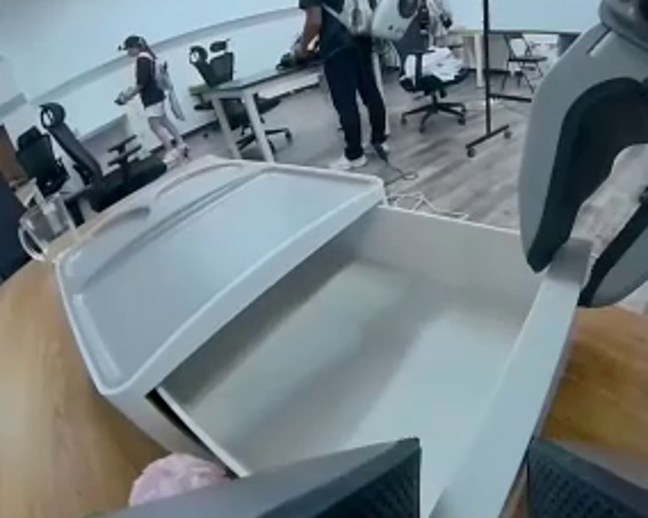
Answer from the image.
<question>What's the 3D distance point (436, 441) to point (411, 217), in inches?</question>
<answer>5.5 inches</answer>
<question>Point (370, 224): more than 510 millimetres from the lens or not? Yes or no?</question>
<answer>No</answer>
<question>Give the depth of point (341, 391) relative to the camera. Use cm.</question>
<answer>18.9 centimetres</answer>
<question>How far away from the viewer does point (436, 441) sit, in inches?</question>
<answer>5.3 inches</answer>
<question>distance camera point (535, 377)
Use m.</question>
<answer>0.094 metres</answer>
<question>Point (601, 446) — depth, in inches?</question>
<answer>4.6 inches</answer>
